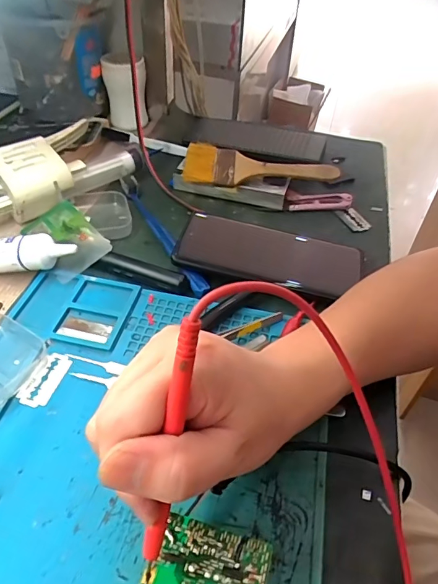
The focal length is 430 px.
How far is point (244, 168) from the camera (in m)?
0.456
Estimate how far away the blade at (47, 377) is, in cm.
29.9
